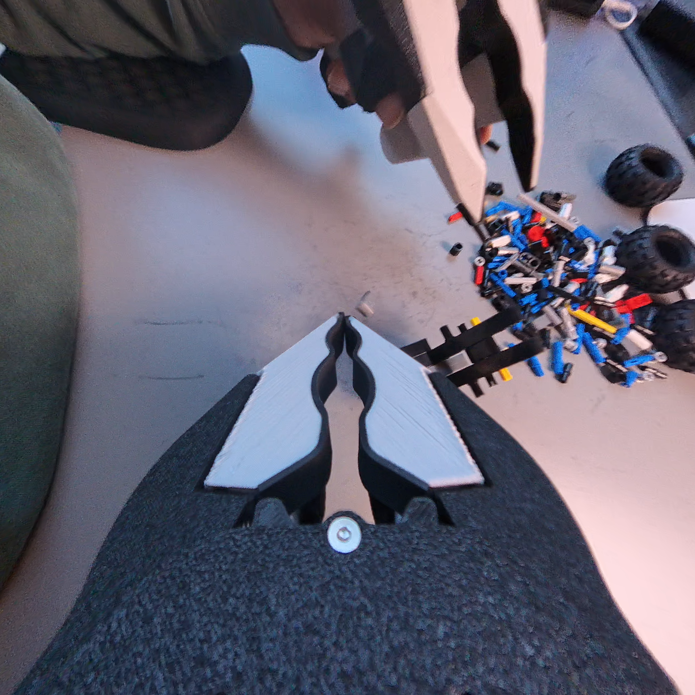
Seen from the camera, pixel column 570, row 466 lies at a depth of 192 millimeters.
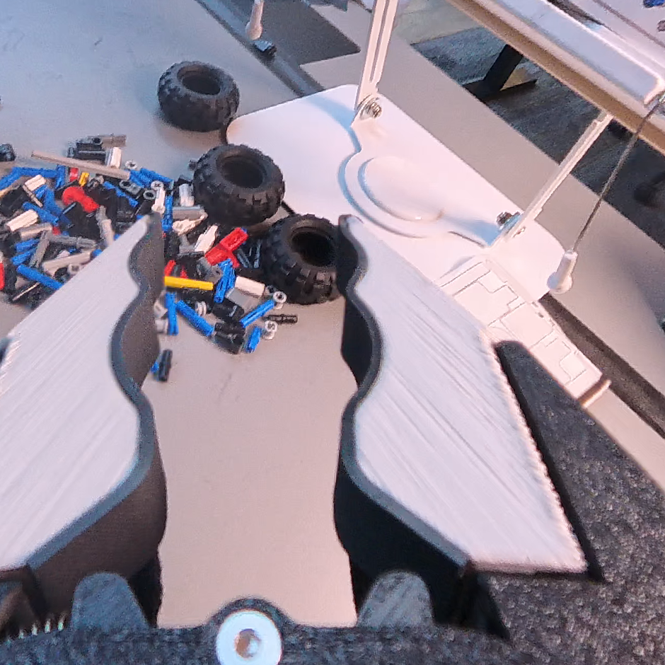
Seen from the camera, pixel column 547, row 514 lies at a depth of 74 millimeters.
